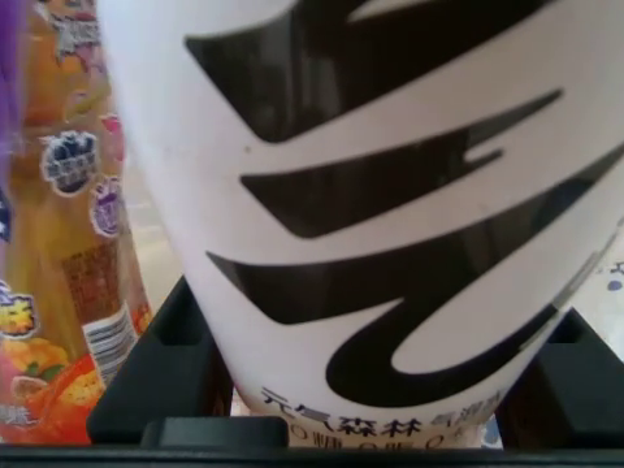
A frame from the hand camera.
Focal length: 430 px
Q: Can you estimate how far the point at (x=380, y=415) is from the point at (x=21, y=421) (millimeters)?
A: 148
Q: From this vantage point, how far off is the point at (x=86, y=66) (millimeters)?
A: 123
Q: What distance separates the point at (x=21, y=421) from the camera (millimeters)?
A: 155
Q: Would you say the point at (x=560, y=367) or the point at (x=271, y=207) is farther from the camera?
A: point at (x=560, y=367)
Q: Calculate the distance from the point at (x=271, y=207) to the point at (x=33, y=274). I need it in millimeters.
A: 119
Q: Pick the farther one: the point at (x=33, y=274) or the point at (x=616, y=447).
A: point at (x=33, y=274)
